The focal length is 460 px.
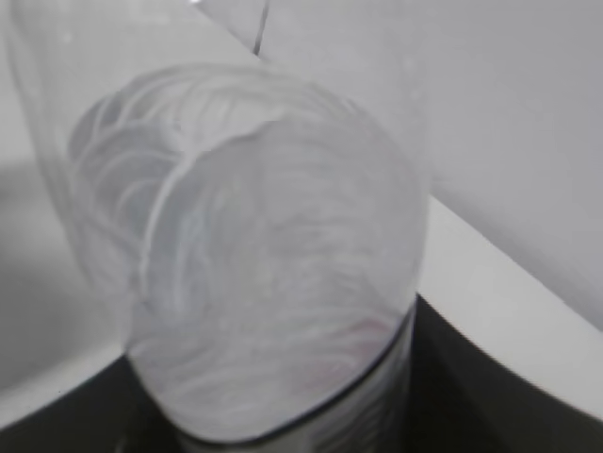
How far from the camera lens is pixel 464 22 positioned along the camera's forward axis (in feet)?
1.12

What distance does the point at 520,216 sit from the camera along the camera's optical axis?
1.179 feet

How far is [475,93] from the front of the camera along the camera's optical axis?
0.35m

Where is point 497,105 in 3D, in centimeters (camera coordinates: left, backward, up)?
(-14.3, -34.4, 7.7)

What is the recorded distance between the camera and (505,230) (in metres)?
0.37

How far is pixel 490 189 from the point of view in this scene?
37.0 centimetres

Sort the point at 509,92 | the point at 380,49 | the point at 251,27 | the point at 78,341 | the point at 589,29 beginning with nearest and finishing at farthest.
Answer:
1. the point at 78,341
2. the point at 589,29
3. the point at 509,92
4. the point at 380,49
5. the point at 251,27

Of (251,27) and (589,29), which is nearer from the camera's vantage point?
(589,29)

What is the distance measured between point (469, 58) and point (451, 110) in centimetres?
4.1

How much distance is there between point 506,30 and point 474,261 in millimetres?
163

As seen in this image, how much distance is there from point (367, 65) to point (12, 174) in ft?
0.94

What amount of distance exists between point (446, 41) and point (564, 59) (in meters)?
0.09

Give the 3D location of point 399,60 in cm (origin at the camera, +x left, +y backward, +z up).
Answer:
(-8.0, -39.0, 12.5)

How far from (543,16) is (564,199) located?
12.6 cm

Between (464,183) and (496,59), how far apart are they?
99mm

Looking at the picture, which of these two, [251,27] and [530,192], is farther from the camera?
[251,27]

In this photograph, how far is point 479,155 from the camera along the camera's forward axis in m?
0.37

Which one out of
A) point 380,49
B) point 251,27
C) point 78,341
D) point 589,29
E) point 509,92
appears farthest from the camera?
point 251,27

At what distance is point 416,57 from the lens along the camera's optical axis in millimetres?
378

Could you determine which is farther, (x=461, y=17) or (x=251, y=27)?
(x=251, y=27)

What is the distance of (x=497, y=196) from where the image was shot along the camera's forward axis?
36.7 cm

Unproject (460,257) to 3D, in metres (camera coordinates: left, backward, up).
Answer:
(-0.113, -0.335, -0.035)

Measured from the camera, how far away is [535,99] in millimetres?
324
